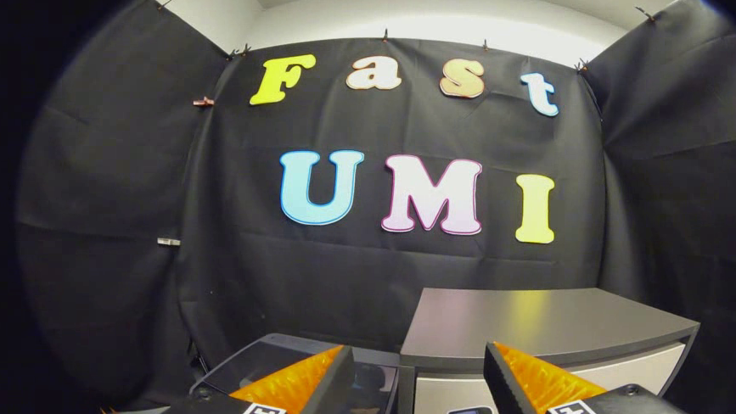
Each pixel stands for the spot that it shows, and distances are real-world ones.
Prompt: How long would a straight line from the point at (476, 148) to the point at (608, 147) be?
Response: about 60.9 centimetres

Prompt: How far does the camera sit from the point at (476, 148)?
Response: about 98.6 centimetres

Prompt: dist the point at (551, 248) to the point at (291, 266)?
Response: about 97.9 centimetres

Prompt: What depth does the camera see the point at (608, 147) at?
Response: about 82.8 centimetres

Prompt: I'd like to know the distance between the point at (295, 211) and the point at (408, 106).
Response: about 63.2 centimetres

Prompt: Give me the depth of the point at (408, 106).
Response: about 103.7 centimetres

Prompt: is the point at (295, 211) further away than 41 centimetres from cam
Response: yes

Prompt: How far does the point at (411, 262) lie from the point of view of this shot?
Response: about 93.9 centimetres

